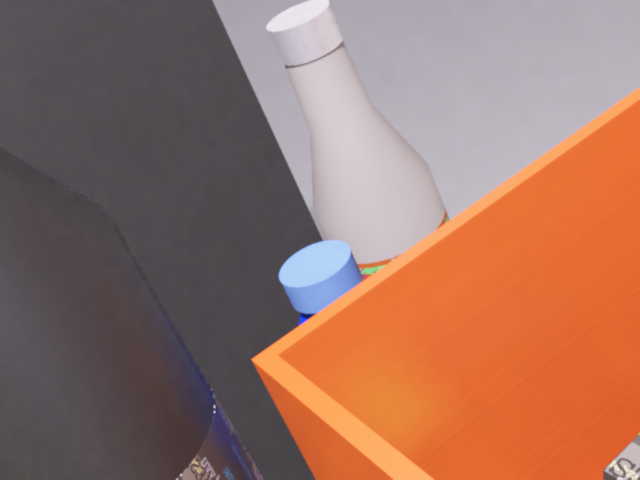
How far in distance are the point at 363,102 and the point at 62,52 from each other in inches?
10.20

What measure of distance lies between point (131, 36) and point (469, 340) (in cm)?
37.9

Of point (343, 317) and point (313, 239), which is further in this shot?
point (313, 239)

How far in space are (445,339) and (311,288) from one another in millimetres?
54

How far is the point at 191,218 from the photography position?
2.373 feet

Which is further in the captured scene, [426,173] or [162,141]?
[162,141]

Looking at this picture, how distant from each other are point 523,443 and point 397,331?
88 millimetres

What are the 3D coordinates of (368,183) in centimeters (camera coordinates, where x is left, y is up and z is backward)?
(-2.2, 2.6, -46.8)

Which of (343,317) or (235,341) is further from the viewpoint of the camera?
(235,341)

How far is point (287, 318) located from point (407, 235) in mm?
330

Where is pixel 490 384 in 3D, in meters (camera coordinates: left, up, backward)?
(-0.067, -0.057, -0.401)

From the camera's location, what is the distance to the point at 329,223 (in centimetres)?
48.3

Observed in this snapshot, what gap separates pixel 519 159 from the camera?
8.191 feet

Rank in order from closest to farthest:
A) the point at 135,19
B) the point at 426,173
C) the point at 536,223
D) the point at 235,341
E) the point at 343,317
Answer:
the point at 343,317, the point at 536,223, the point at 426,173, the point at 135,19, the point at 235,341

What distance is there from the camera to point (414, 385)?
382mm

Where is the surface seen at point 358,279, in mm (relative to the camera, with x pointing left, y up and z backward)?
(-15, -15, -396)

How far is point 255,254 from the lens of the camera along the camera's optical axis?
0.766 meters

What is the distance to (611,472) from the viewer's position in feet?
1.225

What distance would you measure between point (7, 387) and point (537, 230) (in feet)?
0.664

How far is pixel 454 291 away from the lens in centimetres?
37.9

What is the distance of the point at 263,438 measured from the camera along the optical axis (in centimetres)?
79.3

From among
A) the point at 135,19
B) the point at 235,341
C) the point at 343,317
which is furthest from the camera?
the point at 235,341

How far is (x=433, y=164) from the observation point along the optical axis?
104.25 inches
